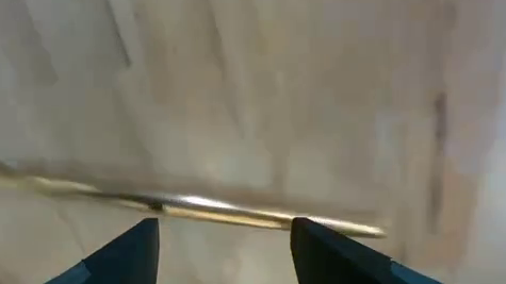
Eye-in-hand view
1. How far apart sideways are the gripper tips and the slender utensil @ column 182, row 203, and in what direction? (in millimetres) Use a full sentence.
The lateral move that lines the hand up with the slender utensil @ column 182, row 203 is 18 millimeters to the left.
2. Estimate how much forward motion is left before the fingertips draw level with the slender utensil @ column 182, row 203. (in millimetres) Use a full sentence.
In the gripper's forward direction, the gap from the tips to the slender utensil @ column 182, row 203 measures 10 millimeters.
3. I'm the arm. In my wrist camera, how far is the slender utensil @ column 182, row 203 above or below where I'm pointing? (in millimetres) Use a full sentence.
Aligning the fingers with the slender utensil @ column 182, row 203, as seen in the wrist camera, takes a vertical move of 7 millimeters up.
